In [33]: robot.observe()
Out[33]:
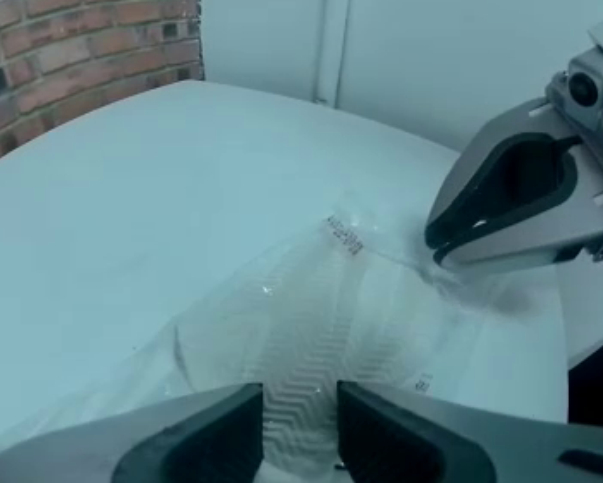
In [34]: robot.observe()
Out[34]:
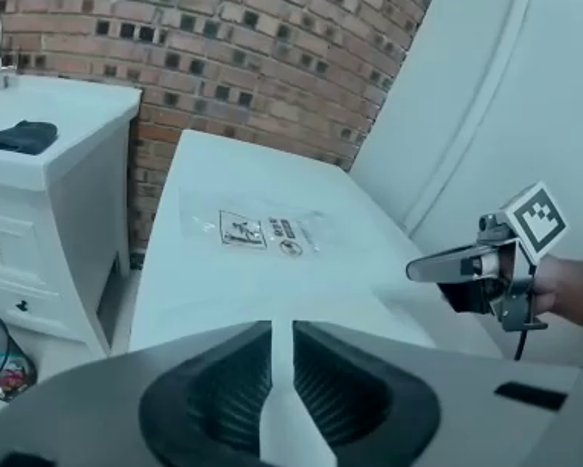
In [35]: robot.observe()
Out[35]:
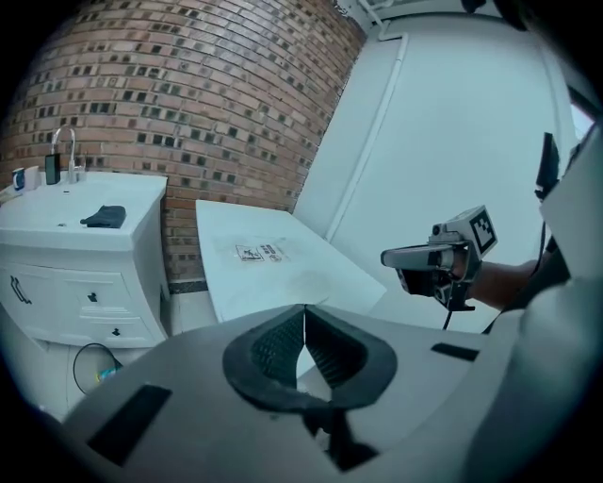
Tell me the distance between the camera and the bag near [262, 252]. Looks like 0.461 meters.
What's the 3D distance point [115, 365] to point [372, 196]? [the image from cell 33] Roughly 0.258 meters in a straight line.
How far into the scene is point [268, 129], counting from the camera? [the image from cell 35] Depth: 0.680 meters.
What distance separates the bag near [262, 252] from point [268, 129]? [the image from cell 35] Around 0.691 meters.
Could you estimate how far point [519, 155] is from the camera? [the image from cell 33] Roughly 0.122 meters.
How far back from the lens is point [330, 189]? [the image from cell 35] Its depth is about 0.848 meters.
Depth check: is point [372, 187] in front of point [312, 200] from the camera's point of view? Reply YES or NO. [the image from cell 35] YES
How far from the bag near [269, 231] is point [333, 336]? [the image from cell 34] Best guess: 0.310 meters.
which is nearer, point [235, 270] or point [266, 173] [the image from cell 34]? Closer: point [235, 270]
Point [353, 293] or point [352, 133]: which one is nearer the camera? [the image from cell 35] Point [353, 293] is closest.
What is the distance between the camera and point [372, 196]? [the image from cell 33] Approximately 0.265 meters.
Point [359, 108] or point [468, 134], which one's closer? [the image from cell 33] Point [468, 134] is in front.
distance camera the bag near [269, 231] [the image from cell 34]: 0.396 meters from the camera.
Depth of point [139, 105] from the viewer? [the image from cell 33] Maybe 0.439 meters.
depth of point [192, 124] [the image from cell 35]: Maybe 0.455 meters.
